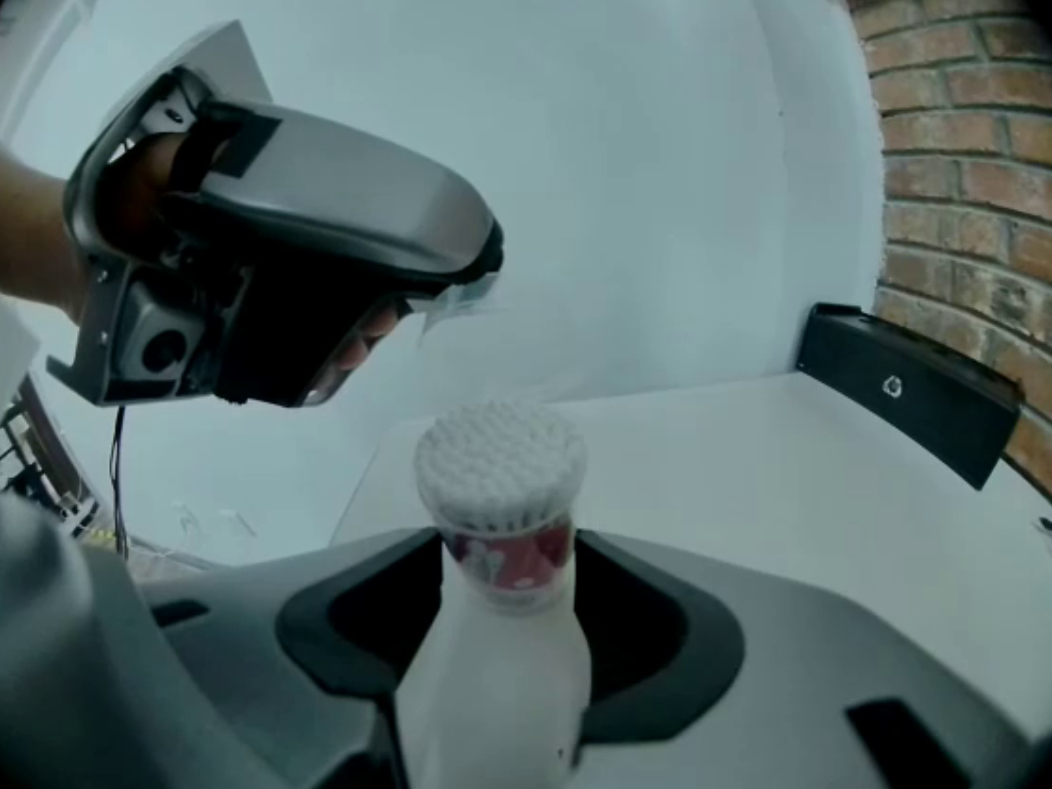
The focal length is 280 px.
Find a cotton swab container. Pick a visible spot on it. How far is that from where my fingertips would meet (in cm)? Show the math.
Where the fingertips would meet: pixel (496, 532), depth ≈ 10.7 cm
Cotton swab container: pixel (501, 469), depth ≈ 8.4 cm
Forward = object depth - fingertip depth = 8.4 - 10.7 = -2.3 cm
Right of the fingertips ≈ 0.3 cm
Down from the fingertips ≈ -3.2 cm
Total distance = sqrt(forward^2 + right^2 + down^2) = sqrt((-2.3)^2 + 0.3^2 + (-3.2)^2) = 4.0 cm
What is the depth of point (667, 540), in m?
0.127
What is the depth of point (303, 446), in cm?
47.3
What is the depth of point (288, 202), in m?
0.043
